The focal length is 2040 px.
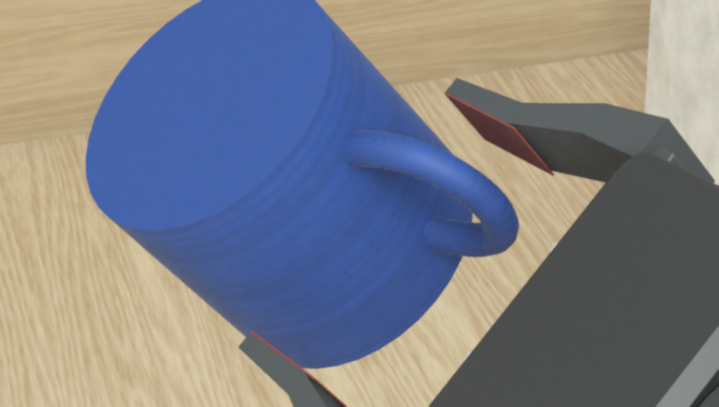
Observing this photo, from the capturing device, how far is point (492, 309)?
9.094ft

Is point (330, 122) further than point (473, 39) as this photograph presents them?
No

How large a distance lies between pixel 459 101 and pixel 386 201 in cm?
3.6

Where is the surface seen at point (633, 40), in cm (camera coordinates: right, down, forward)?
(49.1, -29.2, 365.0)

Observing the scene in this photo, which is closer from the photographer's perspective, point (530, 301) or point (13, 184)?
point (530, 301)

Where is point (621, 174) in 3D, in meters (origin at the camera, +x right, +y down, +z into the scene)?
(0.063, -0.007, 0.492)

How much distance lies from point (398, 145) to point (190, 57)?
0.079 m

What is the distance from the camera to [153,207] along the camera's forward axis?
56.3cm

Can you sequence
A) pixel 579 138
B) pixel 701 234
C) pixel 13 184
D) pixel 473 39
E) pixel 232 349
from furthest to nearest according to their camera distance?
pixel 473 39, pixel 13 184, pixel 232 349, pixel 579 138, pixel 701 234

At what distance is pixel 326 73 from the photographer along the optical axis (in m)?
0.555

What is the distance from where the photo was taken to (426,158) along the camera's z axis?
0.545 m

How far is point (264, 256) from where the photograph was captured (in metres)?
0.563

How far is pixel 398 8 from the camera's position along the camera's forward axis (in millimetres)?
3455

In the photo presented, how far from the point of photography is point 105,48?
10.799 ft

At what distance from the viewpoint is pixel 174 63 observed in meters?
0.594

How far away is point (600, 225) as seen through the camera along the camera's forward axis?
0.487 meters

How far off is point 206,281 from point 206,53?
66 mm

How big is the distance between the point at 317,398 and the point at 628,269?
0.320 ft

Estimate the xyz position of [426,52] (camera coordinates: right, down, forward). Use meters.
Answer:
(0.114, -0.260, 3.507)

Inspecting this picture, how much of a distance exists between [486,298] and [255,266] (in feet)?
7.373

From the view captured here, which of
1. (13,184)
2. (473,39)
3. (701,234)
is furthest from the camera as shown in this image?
(473,39)

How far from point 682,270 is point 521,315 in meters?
0.041
